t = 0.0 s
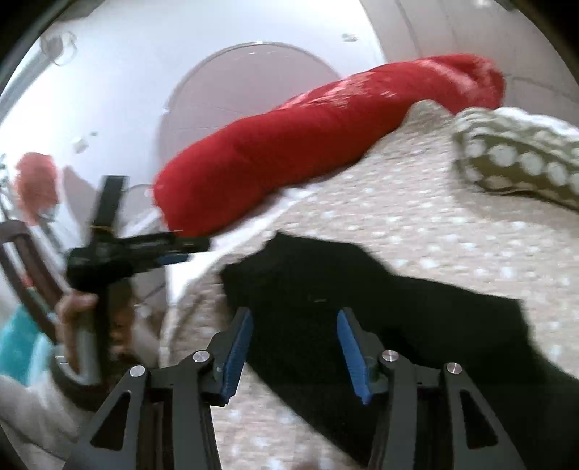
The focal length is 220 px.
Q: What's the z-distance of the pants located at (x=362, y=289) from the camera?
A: 0.184 meters
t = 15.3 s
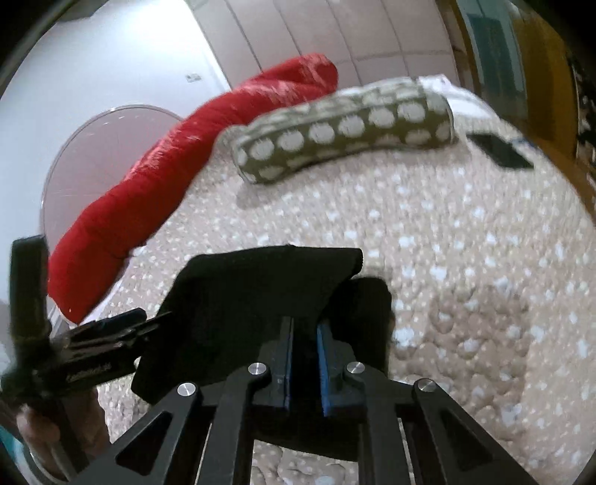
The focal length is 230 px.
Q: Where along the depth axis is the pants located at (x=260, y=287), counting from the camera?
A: 0.164 meters
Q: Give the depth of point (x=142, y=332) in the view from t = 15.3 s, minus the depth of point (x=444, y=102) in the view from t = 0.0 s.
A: -0.253 meters
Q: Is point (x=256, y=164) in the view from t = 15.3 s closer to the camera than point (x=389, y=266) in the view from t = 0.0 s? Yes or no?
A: no
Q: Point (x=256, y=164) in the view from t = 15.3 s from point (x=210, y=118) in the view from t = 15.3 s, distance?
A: 0.358 meters
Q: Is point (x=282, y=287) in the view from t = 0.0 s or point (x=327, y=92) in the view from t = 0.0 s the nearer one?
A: point (x=282, y=287) in the view from t = 0.0 s
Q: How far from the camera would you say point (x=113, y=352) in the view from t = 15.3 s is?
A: 0.095 meters
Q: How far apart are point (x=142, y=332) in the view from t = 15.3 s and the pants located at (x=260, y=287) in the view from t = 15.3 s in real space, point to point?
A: 0.095 meters
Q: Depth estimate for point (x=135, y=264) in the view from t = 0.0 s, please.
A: 0.168 meters
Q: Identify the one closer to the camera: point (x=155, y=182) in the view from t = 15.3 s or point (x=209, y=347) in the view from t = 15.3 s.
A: point (x=209, y=347) in the view from t = 15.3 s
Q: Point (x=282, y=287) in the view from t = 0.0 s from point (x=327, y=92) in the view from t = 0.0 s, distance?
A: 0.484 meters
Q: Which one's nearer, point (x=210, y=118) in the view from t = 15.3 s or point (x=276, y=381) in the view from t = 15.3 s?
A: point (x=276, y=381) in the view from t = 15.3 s
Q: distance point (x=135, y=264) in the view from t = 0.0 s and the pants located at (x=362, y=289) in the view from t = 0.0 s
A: 0.205 meters
